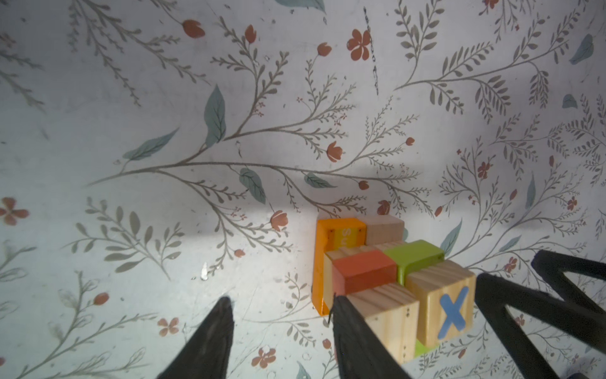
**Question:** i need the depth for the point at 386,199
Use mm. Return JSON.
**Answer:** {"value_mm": 154}

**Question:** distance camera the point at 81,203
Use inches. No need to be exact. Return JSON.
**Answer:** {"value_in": 4}

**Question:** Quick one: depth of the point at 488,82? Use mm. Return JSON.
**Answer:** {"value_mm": 159}

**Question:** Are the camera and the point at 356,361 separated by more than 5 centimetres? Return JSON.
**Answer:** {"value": true}

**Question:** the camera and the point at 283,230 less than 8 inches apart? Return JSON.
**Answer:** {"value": true}

